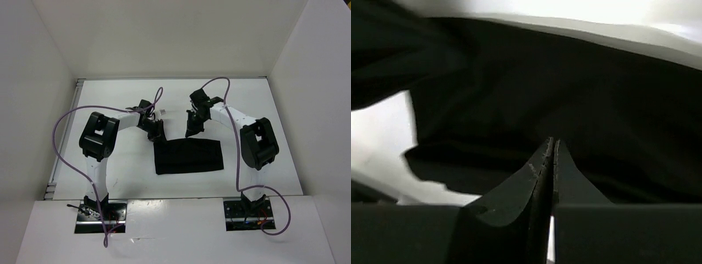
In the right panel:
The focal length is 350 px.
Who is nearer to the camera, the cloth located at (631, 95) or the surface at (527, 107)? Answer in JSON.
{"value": "cloth located at (631, 95)"}
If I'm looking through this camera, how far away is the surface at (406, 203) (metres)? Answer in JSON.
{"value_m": 0.484}
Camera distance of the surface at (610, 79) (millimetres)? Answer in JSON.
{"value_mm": 189}
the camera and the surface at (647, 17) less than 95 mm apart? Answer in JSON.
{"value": false}
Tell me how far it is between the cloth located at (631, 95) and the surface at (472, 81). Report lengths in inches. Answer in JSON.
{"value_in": 4.5}
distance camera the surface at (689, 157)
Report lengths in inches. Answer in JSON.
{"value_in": 7.2}
